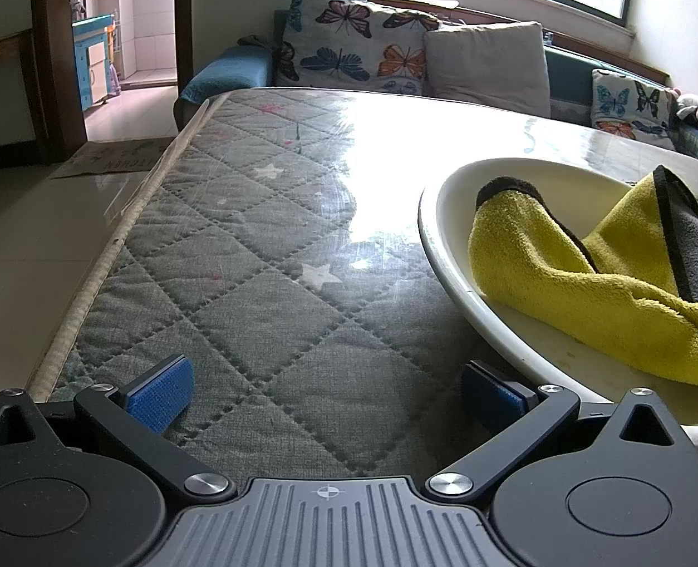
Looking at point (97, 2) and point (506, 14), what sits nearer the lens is point (506, 14).
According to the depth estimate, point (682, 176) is 46.7 cm from the camera.
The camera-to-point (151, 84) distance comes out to 294.1 cm.
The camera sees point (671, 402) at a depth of 15.1 cm.
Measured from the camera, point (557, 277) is 16.8 cm away.
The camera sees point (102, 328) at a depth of 17.0 cm.
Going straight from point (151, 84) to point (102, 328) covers 359.1 cm.
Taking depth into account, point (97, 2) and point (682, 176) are 427.1 cm apart.
